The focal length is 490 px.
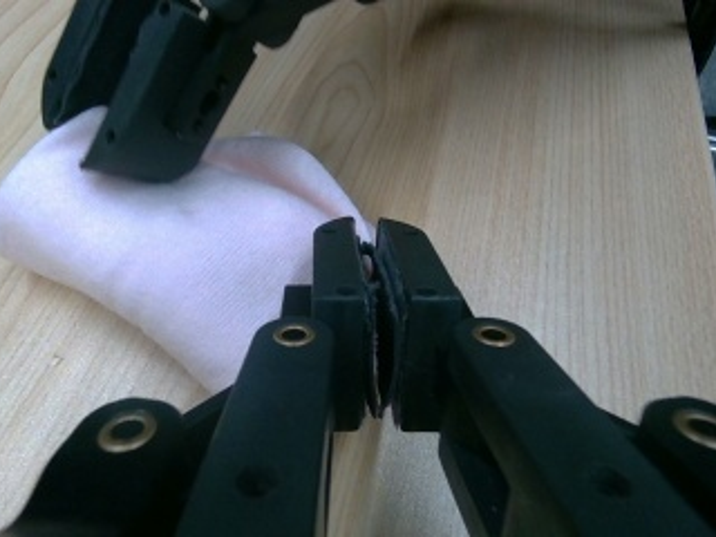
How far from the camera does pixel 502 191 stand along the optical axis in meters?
0.146

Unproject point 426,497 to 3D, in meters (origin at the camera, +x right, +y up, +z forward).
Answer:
(0.014, -0.048, 0.102)

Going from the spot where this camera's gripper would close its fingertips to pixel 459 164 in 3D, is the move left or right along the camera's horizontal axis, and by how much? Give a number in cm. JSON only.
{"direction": "right", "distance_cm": 2.7}

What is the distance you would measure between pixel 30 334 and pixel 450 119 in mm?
137

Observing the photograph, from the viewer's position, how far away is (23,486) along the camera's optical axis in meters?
0.098

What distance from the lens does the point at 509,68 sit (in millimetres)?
176

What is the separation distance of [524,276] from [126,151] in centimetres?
10.0

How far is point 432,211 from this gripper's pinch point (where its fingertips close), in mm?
38

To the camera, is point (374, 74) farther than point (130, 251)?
Yes

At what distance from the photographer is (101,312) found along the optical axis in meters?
0.119

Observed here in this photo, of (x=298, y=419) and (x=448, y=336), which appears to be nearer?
(x=298, y=419)

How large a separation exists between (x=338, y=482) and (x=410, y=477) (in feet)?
0.050

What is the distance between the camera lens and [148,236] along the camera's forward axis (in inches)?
3.66

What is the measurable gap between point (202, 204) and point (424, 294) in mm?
52

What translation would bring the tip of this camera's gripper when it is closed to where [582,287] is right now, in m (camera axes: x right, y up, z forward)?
(0.055, -0.003, 0.018)

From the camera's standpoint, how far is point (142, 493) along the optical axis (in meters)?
0.047

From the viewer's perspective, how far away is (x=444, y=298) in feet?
0.248

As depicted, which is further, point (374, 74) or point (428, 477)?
point (374, 74)

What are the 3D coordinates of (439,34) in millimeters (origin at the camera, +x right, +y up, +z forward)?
(31, 89, 185)

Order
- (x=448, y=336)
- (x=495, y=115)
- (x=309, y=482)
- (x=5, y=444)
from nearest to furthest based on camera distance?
(x=309, y=482) < (x=448, y=336) < (x=5, y=444) < (x=495, y=115)

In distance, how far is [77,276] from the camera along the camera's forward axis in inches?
3.87

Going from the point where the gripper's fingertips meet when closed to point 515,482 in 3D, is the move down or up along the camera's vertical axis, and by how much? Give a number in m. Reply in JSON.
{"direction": "down", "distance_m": 0.022}

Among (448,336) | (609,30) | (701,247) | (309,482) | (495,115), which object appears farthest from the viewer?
(609,30)

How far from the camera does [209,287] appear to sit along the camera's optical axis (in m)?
0.094

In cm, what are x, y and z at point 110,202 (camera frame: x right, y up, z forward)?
(-5.0, 1.3, 9.5)
